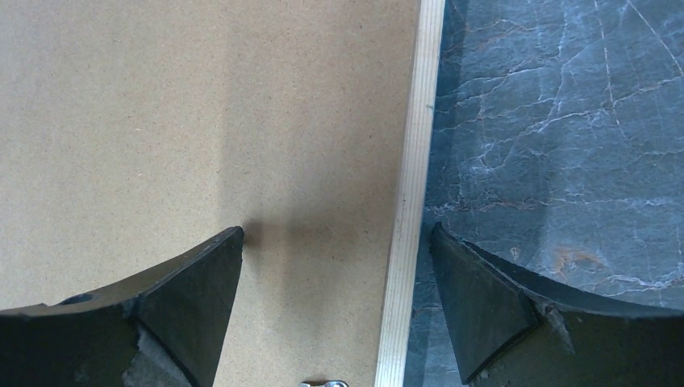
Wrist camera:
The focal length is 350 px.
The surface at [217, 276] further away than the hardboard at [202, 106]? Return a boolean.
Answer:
false
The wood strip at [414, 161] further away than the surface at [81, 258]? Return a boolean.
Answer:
false
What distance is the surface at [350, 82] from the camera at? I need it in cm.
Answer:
It's roughly 15.1 centimetres from the lens.
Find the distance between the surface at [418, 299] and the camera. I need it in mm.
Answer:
Depth: 158 millimetres.
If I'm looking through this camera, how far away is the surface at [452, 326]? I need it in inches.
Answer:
Close to 4.8 inches.
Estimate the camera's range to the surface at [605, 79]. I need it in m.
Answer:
0.131 metres or so.
